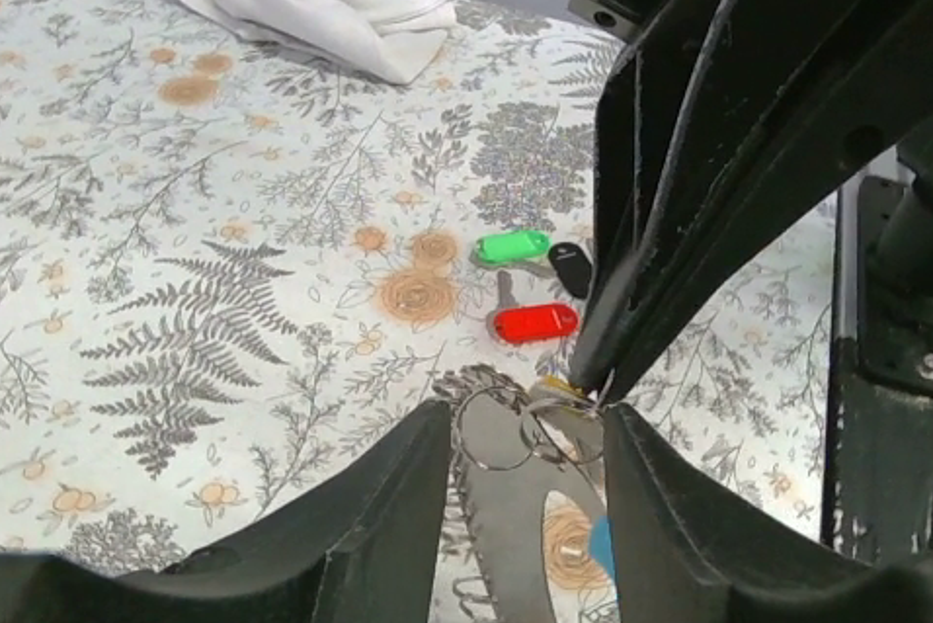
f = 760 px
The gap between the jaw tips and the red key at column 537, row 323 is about 269 mm.
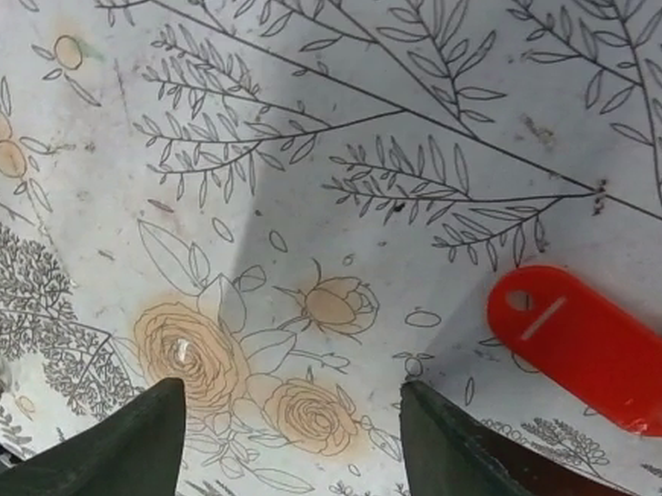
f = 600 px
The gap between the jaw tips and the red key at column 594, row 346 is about 69 mm.
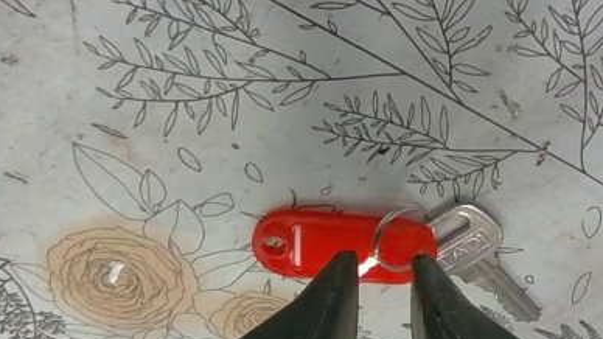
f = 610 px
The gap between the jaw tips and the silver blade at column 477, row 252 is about 29 mm.
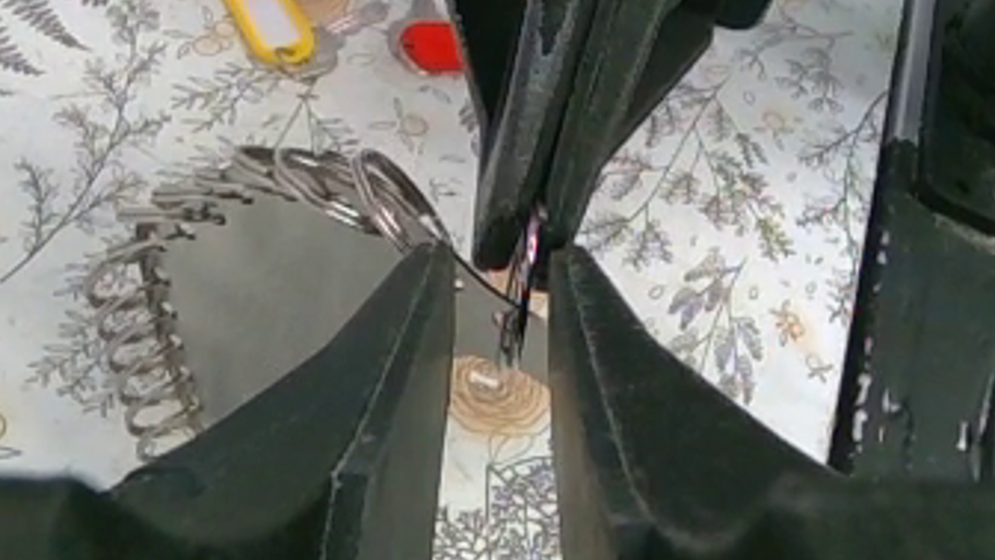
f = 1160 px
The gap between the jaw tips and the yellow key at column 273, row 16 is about 282 mm.
